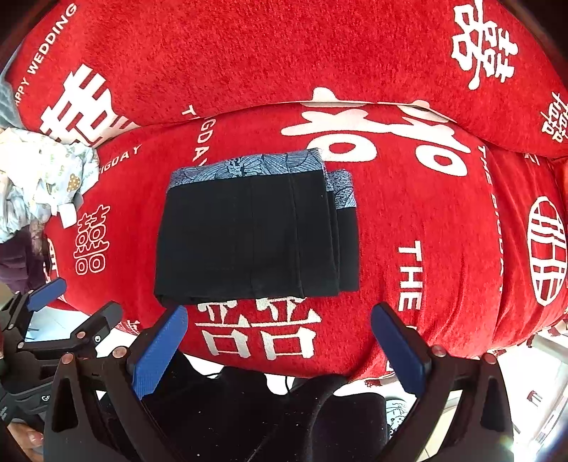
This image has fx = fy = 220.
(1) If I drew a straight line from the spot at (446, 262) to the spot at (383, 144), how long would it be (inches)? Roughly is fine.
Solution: 8
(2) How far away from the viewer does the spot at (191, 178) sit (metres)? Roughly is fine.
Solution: 0.28
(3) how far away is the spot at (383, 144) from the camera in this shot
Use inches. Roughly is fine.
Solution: 12
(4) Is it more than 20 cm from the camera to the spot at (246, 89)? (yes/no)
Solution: Yes.
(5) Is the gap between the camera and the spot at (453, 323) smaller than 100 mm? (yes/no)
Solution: No.
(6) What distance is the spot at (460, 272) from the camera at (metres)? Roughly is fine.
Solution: 0.26
